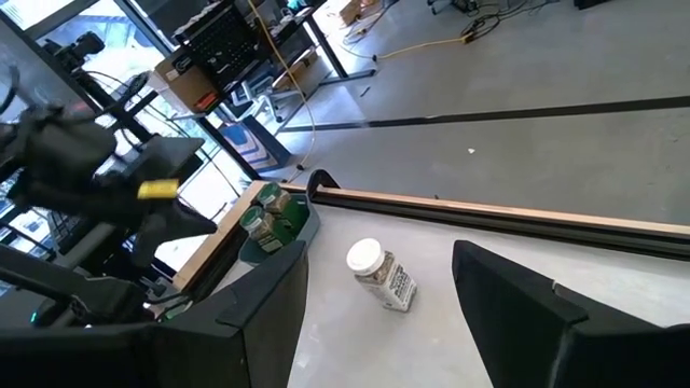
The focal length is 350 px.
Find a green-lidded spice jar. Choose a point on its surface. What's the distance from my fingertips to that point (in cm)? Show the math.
Where the fingertips would meet: pixel (385, 254), depth ≈ 10.9 cm
Green-lidded spice jar: pixel (266, 232), depth ≈ 60.2 cm
Forward = object depth - fingertip depth = 60.2 - 10.9 = 49.3 cm
Right of the fingertips ≈ -15.6 cm
Down from the fingertips ≈ 4.6 cm
Total distance = √(forward² + right² + down²) = √(49.3² + (-15.6)² + 4.6²) = 51.9 cm
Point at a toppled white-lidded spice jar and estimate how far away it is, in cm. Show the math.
Position in the image: (382, 276)
Opposite edges: (368, 289), (396, 261)
Size in the image = √((396 - 368)² + (289 - 261)²) = 40 px
Real size ≈ 4.8 cm
Depth = focal length × real size / size in the image = 350 × 4.8 / 40 = 42.0 cm
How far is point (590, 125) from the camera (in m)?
1.648
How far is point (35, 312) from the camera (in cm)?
85.7
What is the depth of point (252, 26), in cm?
236.6
